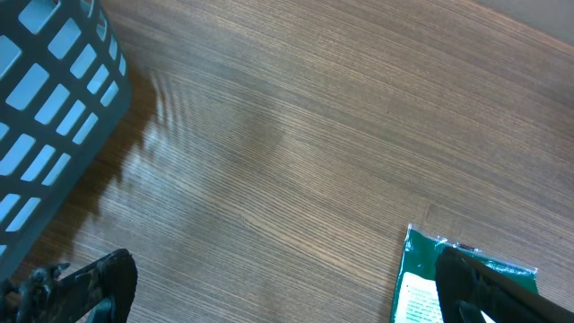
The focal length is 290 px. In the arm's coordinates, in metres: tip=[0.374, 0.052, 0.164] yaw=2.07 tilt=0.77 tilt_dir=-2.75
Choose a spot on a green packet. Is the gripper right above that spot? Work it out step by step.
Green packet: at (415, 299)
Spot straight below the gripper: (266, 257)
Gap right in the picture ≈ 0.134 m
Gap up in the picture ≈ -0.034 m
Picture right, in the arm's axes = (cos(yaw), sin(yaw)) = (cos(2.07), sin(2.07)) = (-0.479, 0.878)
Picture up, in the arm's axes = (-sin(yaw), cos(yaw)) = (-0.878, -0.479)
Move = gap right × picture right + gap up × picture up = 0.134 × (-0.479, 0.878) + (-0.034) × (-0.878, -0.479) = (-0.034, 0.134) m
Target = tip + move = (0.374, 0.052) + (-0.034, 0.134) = (0.340, 0.186) m
Length of the move = √((-0.034)² + 0.134²) = 0.138 m
Lined up (within 0.02 m)? 0.138 ≥ 0.02, so no
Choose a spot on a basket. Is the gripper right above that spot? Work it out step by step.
Basket: at (65, 83)
Spot straight below the gripper: (266, 257)
Gap right in the picture ≈ -0.136 m
Gap up in the picture ≈ 0.106 m
Picture right, in the arm's axes = (cos(yaw), sin(yaw)) = (cos(2.07), sin(2.07)) = (-0.479, 0.878)
Picture up, in the arm's axes = (-sin(yaw), cos(yaw)) = (-0.878, -0.479)
Move = gap right × picture right + gap up × picture up = -0.136 × (-0.479, 0.878) + 0.106 × (-0.878, -0.479) = (-0.028, -0.170) m
Target = tip + move = (0.374, 0.052) + (-0.028, -0.170) = (0.346, -0.118) m
Length of the move = √((-0.028)² + (-0.170)²) = 0.172 m
Lined up (within 0.02 m)? 0.172 ≥ 0.02, so no
